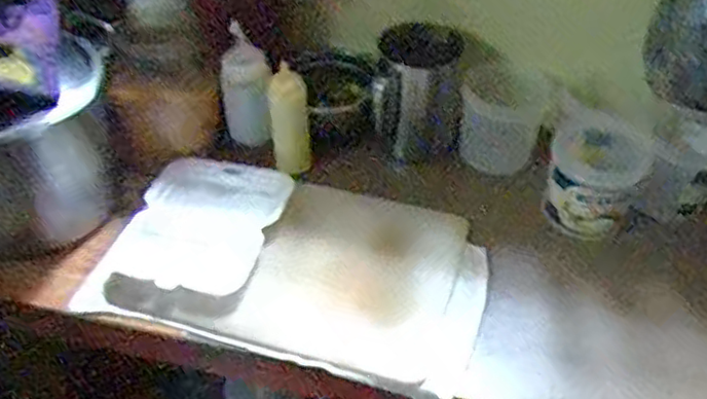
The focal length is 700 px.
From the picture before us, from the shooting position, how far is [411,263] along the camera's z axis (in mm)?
844

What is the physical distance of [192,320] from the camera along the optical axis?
2.603 feet

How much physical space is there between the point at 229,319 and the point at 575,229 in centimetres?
42.5

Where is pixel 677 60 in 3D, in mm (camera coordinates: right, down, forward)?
(354, -152, 763)

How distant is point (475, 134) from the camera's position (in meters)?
0.98

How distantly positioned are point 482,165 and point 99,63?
0.53 meters

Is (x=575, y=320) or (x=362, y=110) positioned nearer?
(x=575, y=320)

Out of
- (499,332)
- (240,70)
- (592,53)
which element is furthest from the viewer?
(592,53)

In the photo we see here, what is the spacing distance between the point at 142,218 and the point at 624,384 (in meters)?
0.60

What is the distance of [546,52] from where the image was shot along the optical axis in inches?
37.89

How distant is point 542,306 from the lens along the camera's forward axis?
0.81m

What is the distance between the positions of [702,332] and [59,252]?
76.7cm

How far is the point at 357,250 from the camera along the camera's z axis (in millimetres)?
842

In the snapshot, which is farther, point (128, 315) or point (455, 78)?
point (455, 78)

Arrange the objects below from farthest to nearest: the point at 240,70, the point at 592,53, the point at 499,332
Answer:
the point at 592,53 → the point at 240,70 → the point at 499,332

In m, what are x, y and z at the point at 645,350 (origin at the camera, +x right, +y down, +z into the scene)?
(0.325, 0.168, 0.778)

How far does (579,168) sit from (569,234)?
81mm

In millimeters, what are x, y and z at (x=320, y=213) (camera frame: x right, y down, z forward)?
(-41, 17, 851)

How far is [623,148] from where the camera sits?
0.84 meters

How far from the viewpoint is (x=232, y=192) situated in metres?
0.92

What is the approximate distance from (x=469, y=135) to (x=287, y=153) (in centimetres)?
25.6

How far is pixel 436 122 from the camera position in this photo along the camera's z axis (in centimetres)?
95.9

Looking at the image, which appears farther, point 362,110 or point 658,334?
point 362,110
